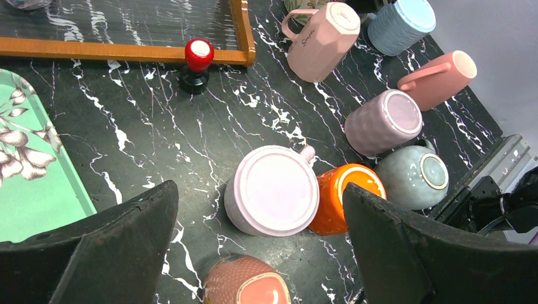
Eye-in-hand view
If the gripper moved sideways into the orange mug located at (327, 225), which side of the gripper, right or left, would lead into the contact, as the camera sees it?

right

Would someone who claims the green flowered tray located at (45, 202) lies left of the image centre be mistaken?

no

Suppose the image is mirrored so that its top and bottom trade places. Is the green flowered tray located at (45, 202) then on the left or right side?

left

